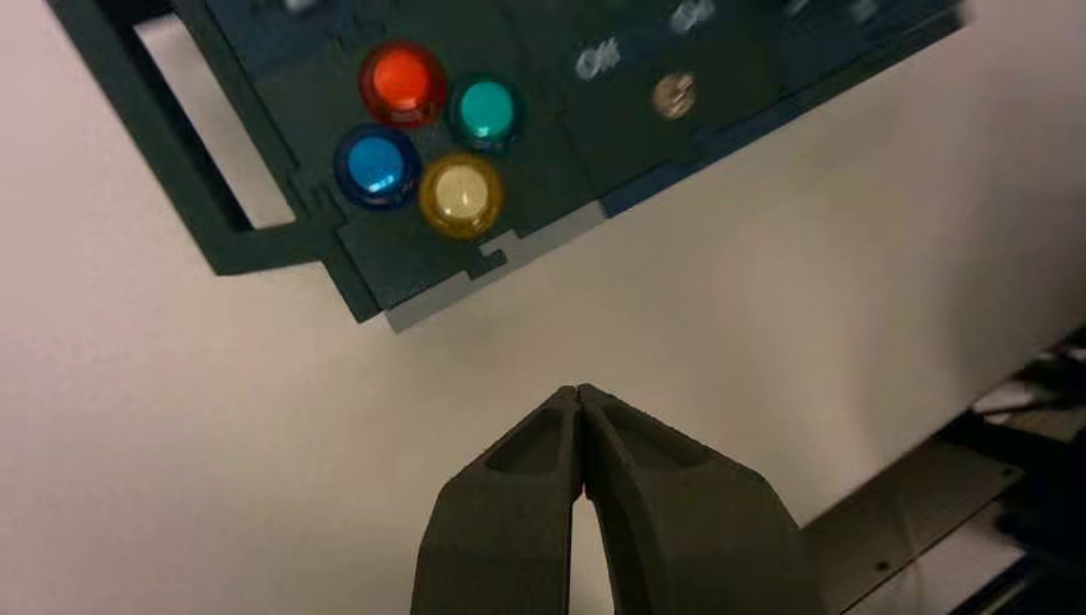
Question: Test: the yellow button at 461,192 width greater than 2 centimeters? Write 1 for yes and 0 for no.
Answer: 1

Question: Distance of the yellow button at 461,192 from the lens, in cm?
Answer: Looks like 21.0 centimeters.

